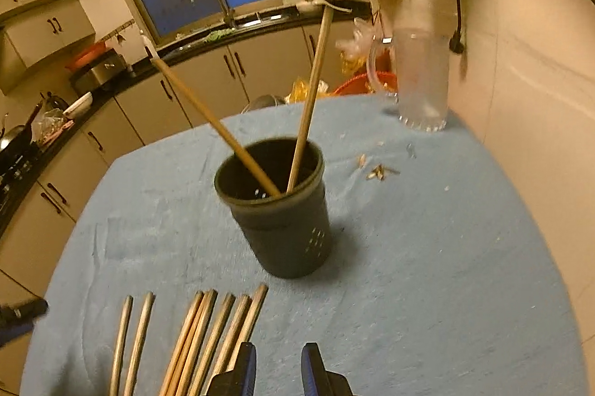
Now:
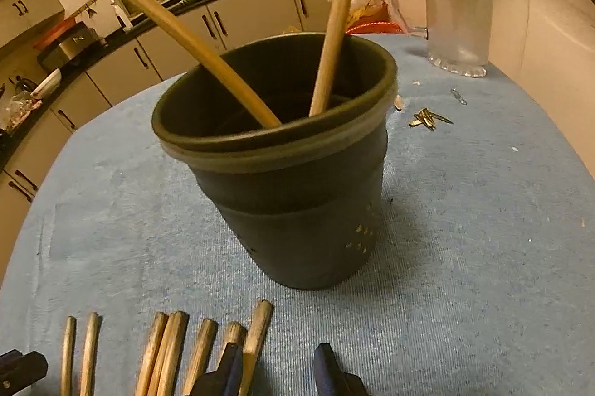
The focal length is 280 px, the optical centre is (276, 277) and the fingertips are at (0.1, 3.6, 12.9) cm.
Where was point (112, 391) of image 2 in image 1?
[158, 345]
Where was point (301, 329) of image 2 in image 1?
[282, 299]
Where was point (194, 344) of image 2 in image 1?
[219, 308]
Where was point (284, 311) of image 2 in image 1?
[274, 290]
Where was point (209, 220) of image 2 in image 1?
[233, 236]
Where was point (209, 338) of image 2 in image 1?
[229, 305]
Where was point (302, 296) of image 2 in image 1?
[285, 281]
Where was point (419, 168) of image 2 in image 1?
[366, 207]
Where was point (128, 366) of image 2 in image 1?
[173, 325]
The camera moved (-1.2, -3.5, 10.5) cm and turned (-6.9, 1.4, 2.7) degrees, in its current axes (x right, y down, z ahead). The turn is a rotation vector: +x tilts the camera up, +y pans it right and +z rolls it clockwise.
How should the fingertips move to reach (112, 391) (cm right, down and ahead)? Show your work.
Match in image 1: (158, 345)
Lens distortion: too large to triangulate
Depth ≈ 14.4 cm
Right of the camera ≈ -10.4 cm
Down from the camera ≈ 7.2 cm
From the fingertips = (right, down, depth) − fingertips = (-10.4, 7.2, 14.4) − (0.1, 3.6, 12.9) = (-10.5, 3.6, 1.5) cm
Would closing now pinch that exact spot? no
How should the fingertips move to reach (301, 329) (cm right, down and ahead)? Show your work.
Match in image 1: (282, 299)
Lens distortion: small
Without the rotation = (282, 299) rotated by (6.9, -1.4, -2.7) degrees = (275, 265)
Shift in y = 265 − 329 = -64 px
Pixels from centre = 265 − 277 = -12 px
Depth = (focal length × move down − pixels from centre × move ahead) ÷ shift = (280 × (-3.5) − (-12) × 10.5) ÷ (-64) = (-980 − (-126)) ÷ (-64) = -854 ÷ (-64) = 13.3 cm
Right of the camera = (x − centre x) × depth ÷ focal length = (301 − 276) × 13.3 ÷ 280 = 1.2 cm
Down from the camera = (y − centre y) × depth ÷ focal length = (329 − 277) × 13.3 ÷ 280 = 2.5 cm
From the fingertips = (right, down, depth) − fingertips = (1.2, 2.5, 13.3) − (0.1, 3.6, 12.9) = (1.1, -1.1, 0.4) cm
Would closing now pinch that exact spot? maybe
